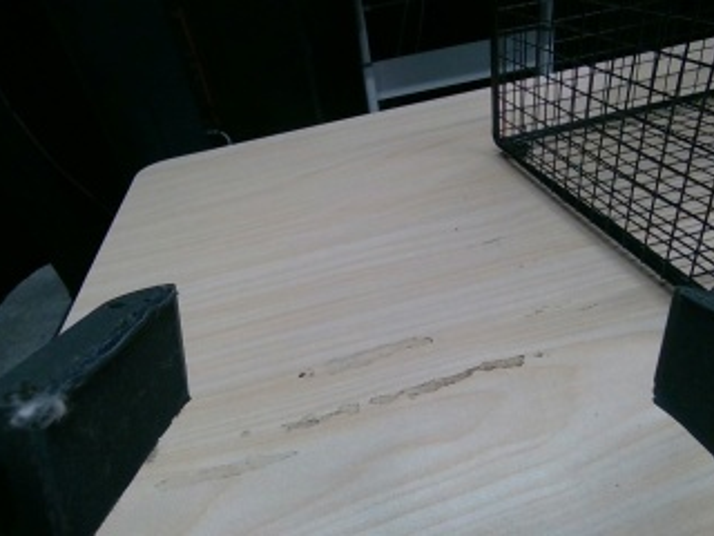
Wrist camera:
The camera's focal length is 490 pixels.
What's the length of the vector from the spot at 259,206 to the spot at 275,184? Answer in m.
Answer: Approximately 0.033 meters.
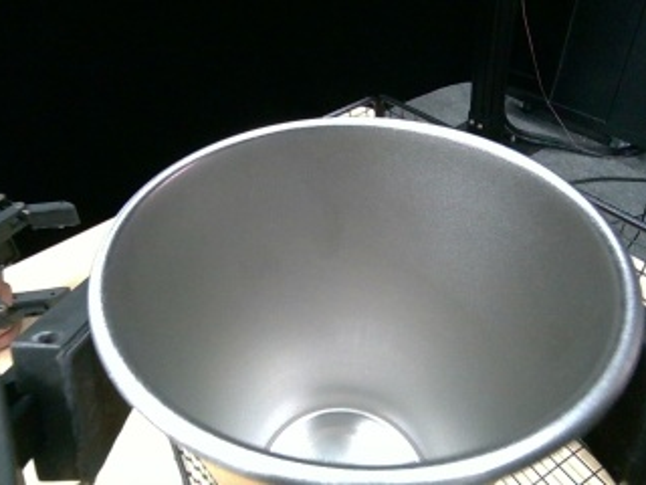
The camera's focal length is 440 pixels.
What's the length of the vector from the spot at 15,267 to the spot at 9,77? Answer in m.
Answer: Approximately 0.634 meters.
